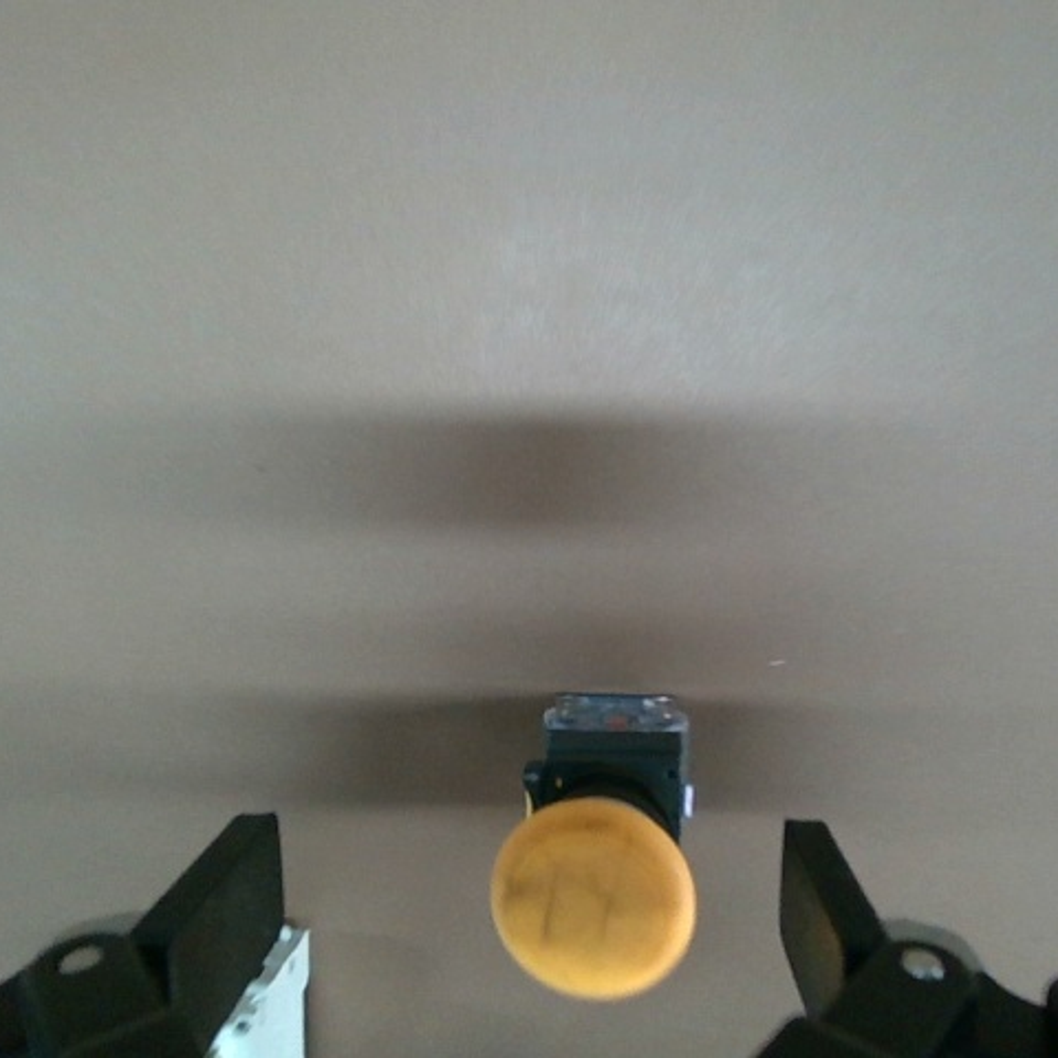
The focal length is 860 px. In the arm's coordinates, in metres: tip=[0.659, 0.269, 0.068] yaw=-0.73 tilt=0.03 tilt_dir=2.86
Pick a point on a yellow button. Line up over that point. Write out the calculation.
Yellow button: pixel (594, 882)
Where the gripper would land: (540, 842)
Gap right in the picture ≈ 0.010 m
Gap up in the picture ≈ -0.003 m
Picture right, in the arm's axes = (cos(yaw), sin(yaw)) = (cos(-0.73), sin(-0.73)) = (0.745, -0.667)
Picture up, in the arm's axes = (-sin(yaw), cos(yaw)) = (0.667, 0.745)
Move = gap right · picture right + gap up · picture up = 0.010 · (0.745, -0.667) + (-0.003) · (0.667, 0.745) = (0.005, -0.009) m
Target = tip + move = (0.659, 0.269) + (0.005, -0.009) = (0.664, 0.260) m
Length of the move = √(0.005² + (-0.009)²) = 0.010 m
Lined up to begin with (within 0.02 m)? 0.010 < 0.02, so yes
